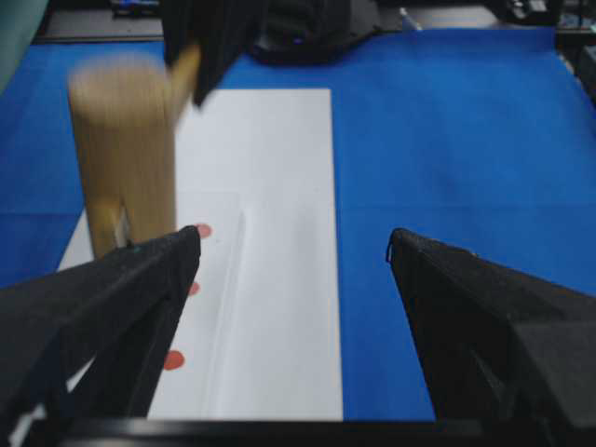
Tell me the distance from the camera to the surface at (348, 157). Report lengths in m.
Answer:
That's 0.589 metres.
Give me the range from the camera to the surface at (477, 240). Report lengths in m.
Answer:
Estimated at 0.501 metres.
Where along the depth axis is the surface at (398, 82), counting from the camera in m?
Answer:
The depth is 0.692 metres.
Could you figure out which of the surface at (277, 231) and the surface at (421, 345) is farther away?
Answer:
That's the surface at (277, 231).
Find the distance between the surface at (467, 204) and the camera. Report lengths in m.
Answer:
Approximately 0.535 metres.
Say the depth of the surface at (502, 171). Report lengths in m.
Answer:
That's 0.568 metres.
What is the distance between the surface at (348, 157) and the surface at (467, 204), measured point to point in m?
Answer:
My estimate is 0.125 metres.
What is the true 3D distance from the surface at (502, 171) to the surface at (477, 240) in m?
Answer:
About 0.103 metres apart.
